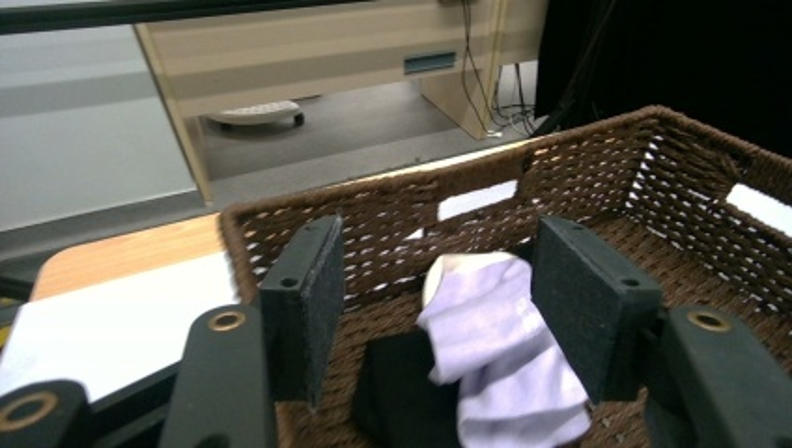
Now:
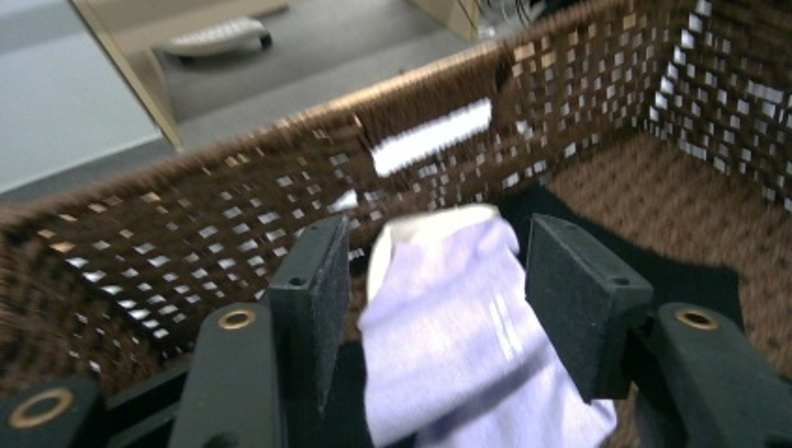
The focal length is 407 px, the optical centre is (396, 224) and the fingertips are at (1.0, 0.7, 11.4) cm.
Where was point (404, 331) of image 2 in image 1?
[457, 317]
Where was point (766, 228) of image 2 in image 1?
[707, 289]
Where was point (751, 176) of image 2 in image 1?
[696, 254]
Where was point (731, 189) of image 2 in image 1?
[683, 261]
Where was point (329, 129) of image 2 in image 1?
[418, 184]
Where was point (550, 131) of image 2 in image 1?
[554, 207]
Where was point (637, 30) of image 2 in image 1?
[615, 148]
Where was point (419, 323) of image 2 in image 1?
[467, 313]
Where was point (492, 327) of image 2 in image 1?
[517, 315]
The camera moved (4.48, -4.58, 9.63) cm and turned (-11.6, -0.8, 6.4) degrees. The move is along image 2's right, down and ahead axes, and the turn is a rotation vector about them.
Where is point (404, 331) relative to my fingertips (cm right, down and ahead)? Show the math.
Match in image 1: (457, 317)
Lens distortion: small
With the camera's turn undone = (457, 317) rotated by (11.6, 0.8, -6.4) degrees = (467, 226)
Shift in y = 226 - 331 = -105 px
Pixels from centre = 226 - 224 = 2 px
Depth = (focal length × move down - pixels from centre × move ahead) / shift = (407 × (-4.58) - 2 × 9.63) / (-105) = (-1864.06 - 19.26) / (-105) = -1883.32 / (-105) = 17.9 cm
Right of the camera = (x - centre x) × depth / focal length = (404 - 396) × 17.9 / 407 = 0.4 cm
Down from the camera = (y - centre y) × depth / focal length = (331 - 224) × 17.9 / 407 = 4.7 cm
Offset = (right, down, depth) - fingertips = (0.4, 4.7, 17.9) - (1.0, 0.7, 11.4) = (-0.6, 4.0, 6.5) cm
Is that point where the fingertips would close? no
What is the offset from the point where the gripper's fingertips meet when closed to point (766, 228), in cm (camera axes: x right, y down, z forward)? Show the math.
Match in image 1: (707, 289)
Lens distortion: small
With the camera's turn undone = (707, 289) rotated by (11.6, 0.8, -6.4) degrees = (716, 171)
Shift in y = 171 - 228 = -57 px
Pixels from centre = 171 - 224 = -53 px
Depth = (focal length × move down - pixels from centre × move ahead) / shift = (407 × (-4.58) - (-53) × 9.63) / (-57) = (-1864.06 - (-510.39)) / (-57) = -1353.67 / (-57) = 23.7 cm
Right of the camera ≈ 21.8 cm
Down from the camera ≈ 0.3 cm
Offset = (right, down, depth) - fingertips = (21.8, 0.3, 23.7) - (1.0, 0.7, 11.4) = (20.8, -0.4, 12.3) cm
Is that point where the fingertips would close? no
